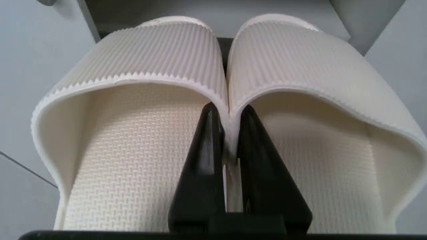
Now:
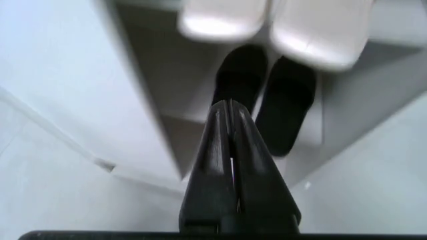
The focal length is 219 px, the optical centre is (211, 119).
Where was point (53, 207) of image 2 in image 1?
out of view
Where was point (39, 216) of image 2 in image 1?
out of view
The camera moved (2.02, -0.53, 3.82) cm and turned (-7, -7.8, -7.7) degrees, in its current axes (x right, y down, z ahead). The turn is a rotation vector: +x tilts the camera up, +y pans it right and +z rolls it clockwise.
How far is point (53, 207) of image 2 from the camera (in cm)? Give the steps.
In image 1: out of view, so can't triangulate
Estimated depth ≈ 67.3 cm
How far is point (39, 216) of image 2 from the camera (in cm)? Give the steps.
In image 1: out of view, so can't triangulate
Estimated depth ≈ 66.1 cm
